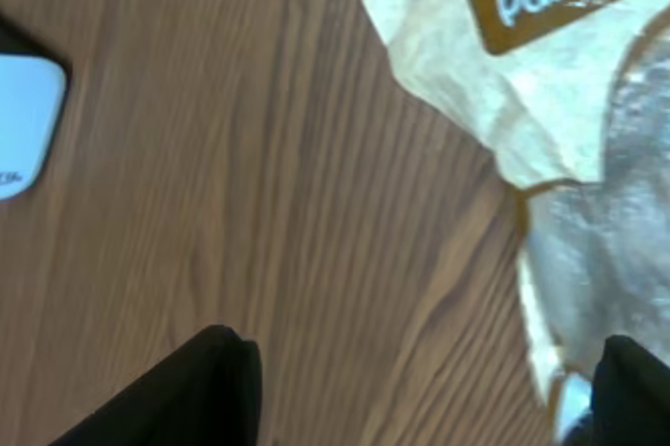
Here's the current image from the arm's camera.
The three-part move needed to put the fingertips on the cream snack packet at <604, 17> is 56 millimeters to the right, 17 millimeters up and 122 millimeters forward.
